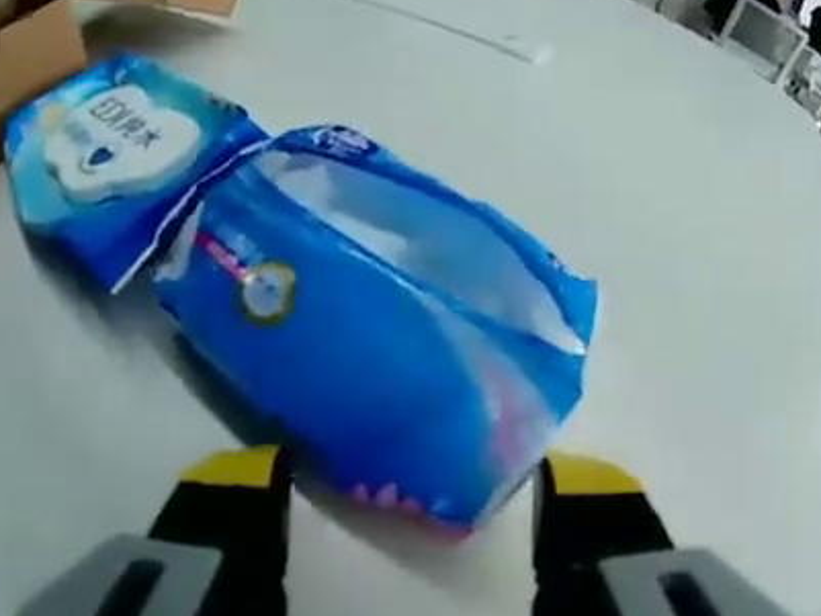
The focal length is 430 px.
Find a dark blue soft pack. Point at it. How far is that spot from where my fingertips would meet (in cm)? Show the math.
Where the fingertips would meet: at (447, 428), depth ≈ 12.8 cm
Dark blue soft pack: at (383, 318), depth ≈ 10.4 cm
Ahead = object depth - fingertip depth = 10.4 - 12.8 = -2.4 cm
Right of the fingertips ≈ -1.8 cm
Down from the fingertips ≈ -3.9 cm
Total distance = √(ahead² + right² + down²) = √((-2.4)² + (-1.8)² + (-3.9)²) = 4.9 cm
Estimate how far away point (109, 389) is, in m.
0.131
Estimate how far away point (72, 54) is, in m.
0.212
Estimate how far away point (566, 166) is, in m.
0.255
